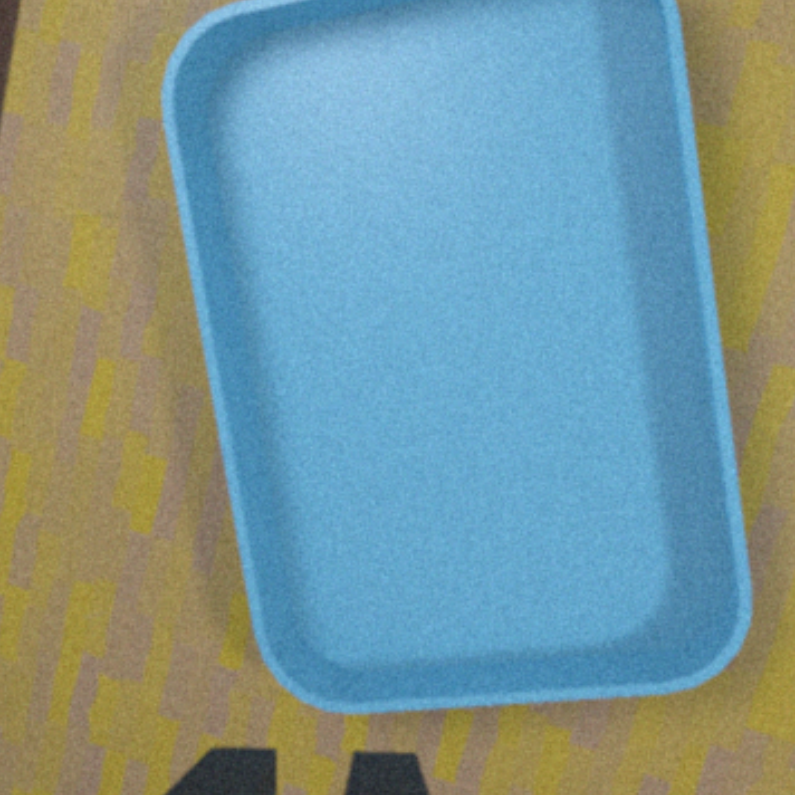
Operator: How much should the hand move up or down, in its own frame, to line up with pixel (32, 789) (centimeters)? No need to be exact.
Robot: down 19
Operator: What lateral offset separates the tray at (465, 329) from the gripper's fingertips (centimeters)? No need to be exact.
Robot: right 2
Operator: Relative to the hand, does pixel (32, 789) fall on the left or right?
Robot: left
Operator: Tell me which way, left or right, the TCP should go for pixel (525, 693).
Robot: right
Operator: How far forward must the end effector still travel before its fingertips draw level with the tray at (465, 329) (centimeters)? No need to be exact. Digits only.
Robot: 27
